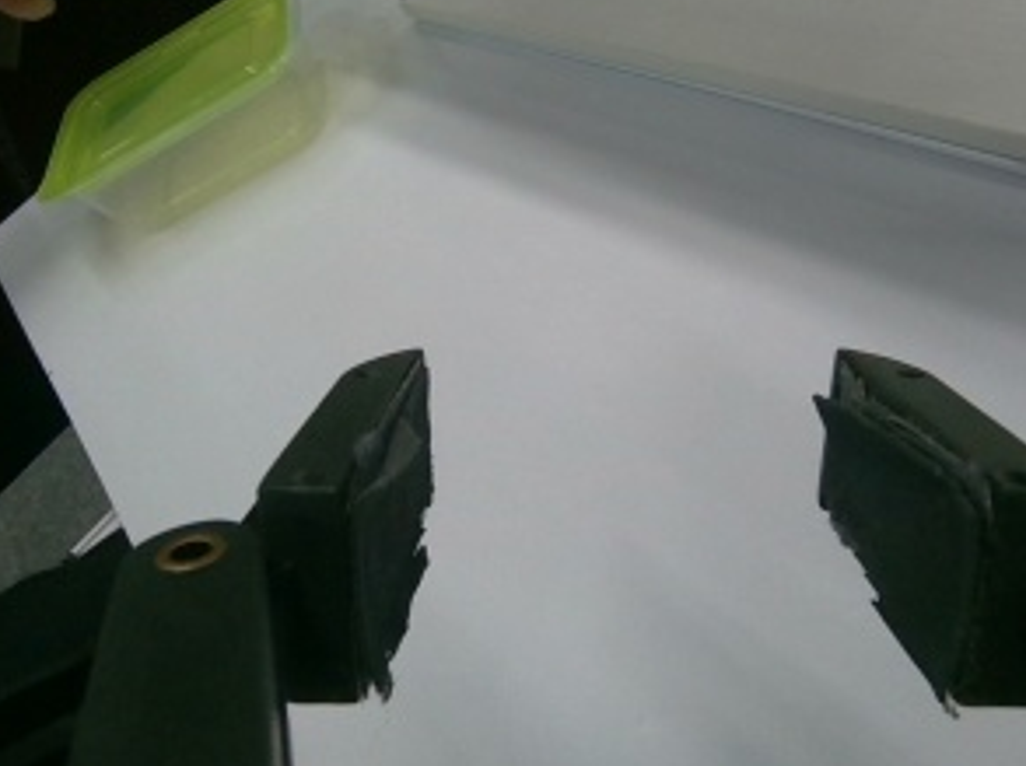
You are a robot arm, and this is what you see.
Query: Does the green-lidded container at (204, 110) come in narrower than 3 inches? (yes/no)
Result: No.
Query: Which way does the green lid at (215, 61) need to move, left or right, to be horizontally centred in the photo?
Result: Right.
